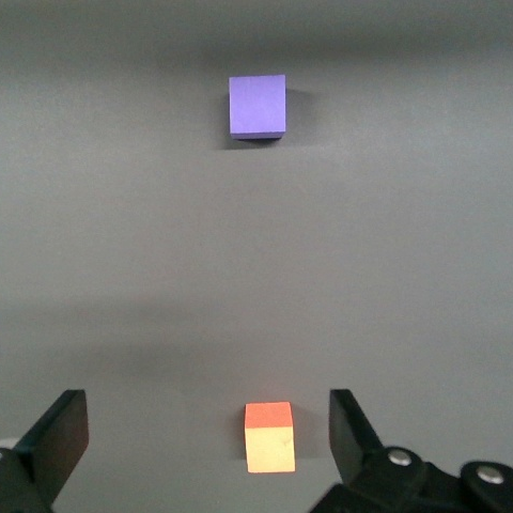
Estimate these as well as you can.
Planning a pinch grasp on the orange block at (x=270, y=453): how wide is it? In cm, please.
about 5.8 centimetres
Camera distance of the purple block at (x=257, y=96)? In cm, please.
about 44.8 centimetres
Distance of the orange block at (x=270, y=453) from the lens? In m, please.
about 0.509 metres
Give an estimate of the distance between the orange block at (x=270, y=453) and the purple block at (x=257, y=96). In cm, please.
about 42.2 centimetres
